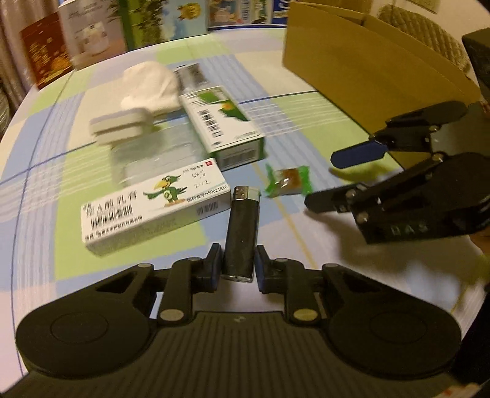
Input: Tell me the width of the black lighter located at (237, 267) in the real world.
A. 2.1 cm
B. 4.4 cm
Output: A.
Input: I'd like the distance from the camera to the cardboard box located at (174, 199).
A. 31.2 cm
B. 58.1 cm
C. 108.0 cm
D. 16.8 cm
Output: D.
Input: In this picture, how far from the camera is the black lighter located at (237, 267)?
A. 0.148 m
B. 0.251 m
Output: A.
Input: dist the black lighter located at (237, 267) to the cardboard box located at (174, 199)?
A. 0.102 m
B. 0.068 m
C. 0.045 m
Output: B.
